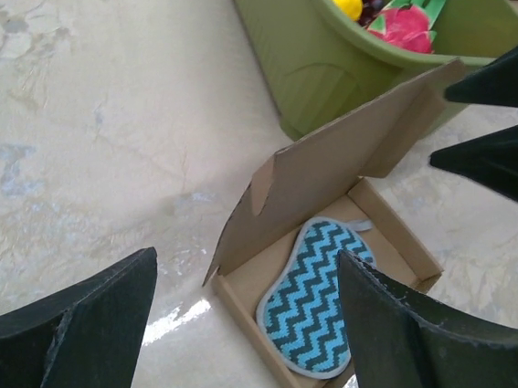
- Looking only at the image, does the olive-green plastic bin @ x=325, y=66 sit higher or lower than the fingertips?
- higher
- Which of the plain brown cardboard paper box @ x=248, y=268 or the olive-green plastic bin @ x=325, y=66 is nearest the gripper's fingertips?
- the plain brown cardboard paper box
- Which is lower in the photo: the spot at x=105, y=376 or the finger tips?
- the spot at x=105, y=376
